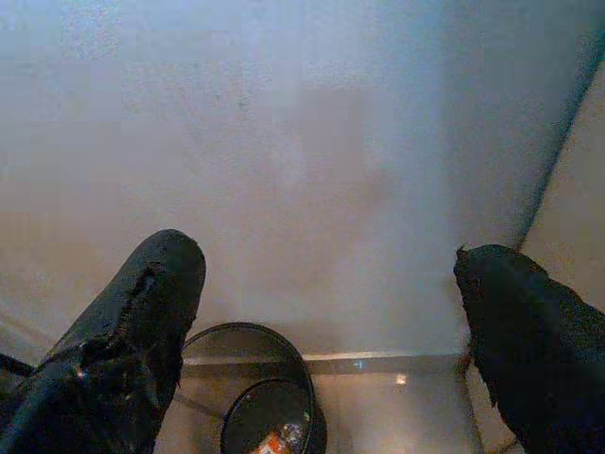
In this picture, how far from the camera is the spot at pixel (11, 101) in inches?
Answer: 11.4
Distance of the spot at pixel (422, 105) from the lens in inches?
Answer: 11.2
Say the depth of the spot at pixel (552, 432). (Unit: inches)
Answer: 2.6
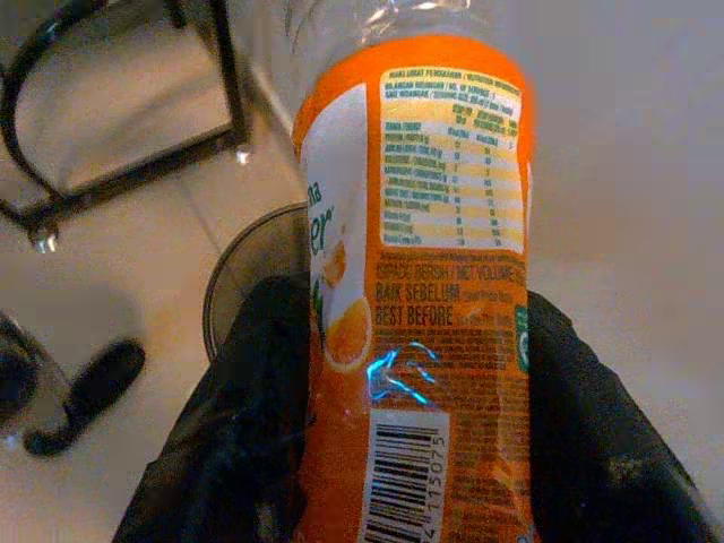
In this picture, how far from the camera is the spot at pixel (427, 308) in inches?
Answer: 2.4
Distance of the spot at pixel (531, 453) from the lens in inches?
Answer: 2.6
Say the depth of the spot at pixel (170, 344). (Unit: inches)
Answer: 26.6
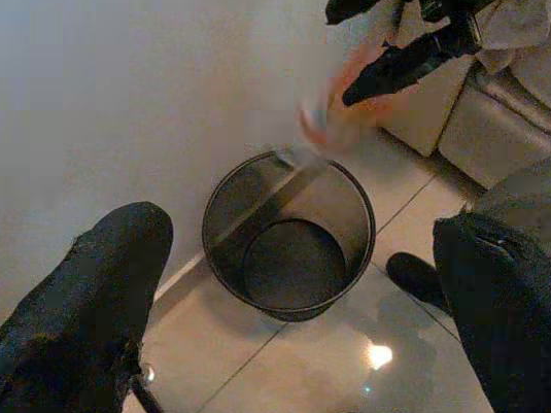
In this picture, how far from the camera is the spot at pixel (52, 277) in inches?
Answer: 2.7
Distance of the spot at pixel (36, 143) from the lens in inches?
Answer: 14.7
Say the depth of the spot at pixel (182, 114). (Unit: inches)
Answer: 19.5
